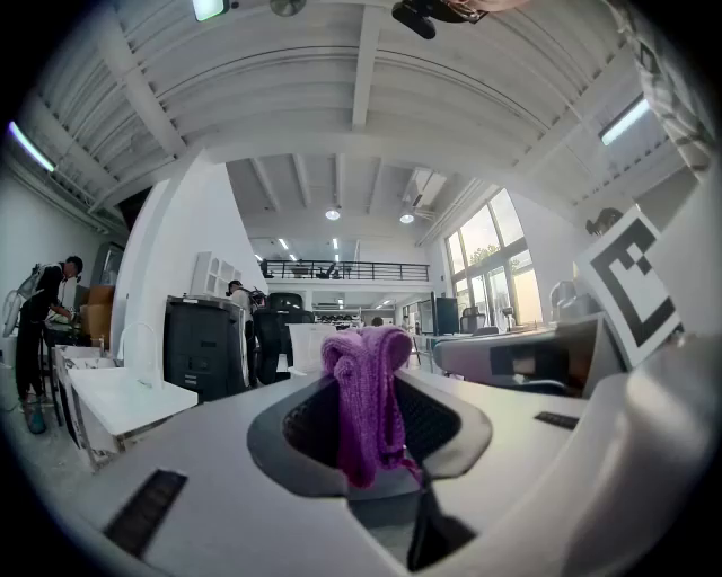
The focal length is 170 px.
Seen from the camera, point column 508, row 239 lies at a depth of 358.0 centimeters.
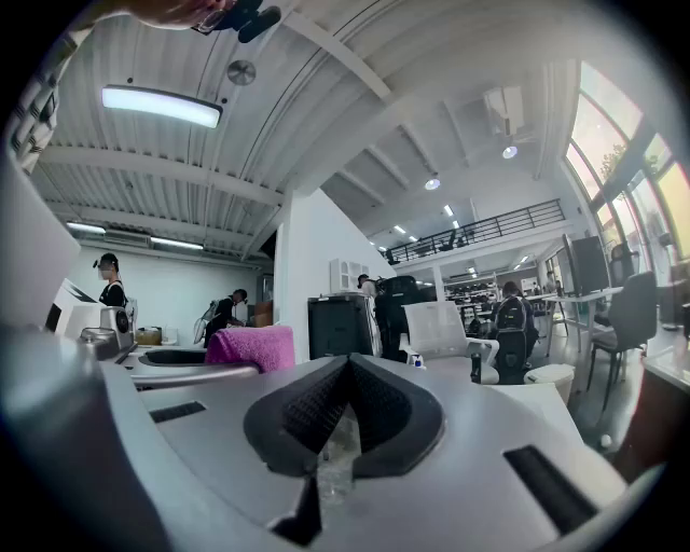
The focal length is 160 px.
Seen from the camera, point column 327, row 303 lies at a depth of 165.3 centimeters.
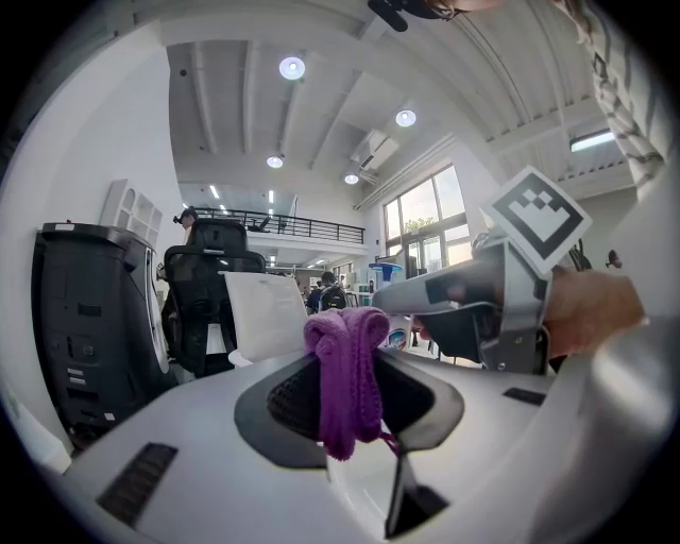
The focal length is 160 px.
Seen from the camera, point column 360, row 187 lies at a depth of 680.2 centimeters.
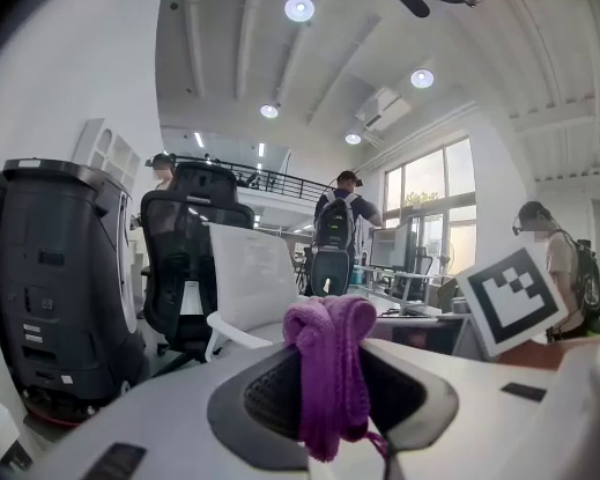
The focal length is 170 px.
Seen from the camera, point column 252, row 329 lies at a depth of 71.9 centimeters.
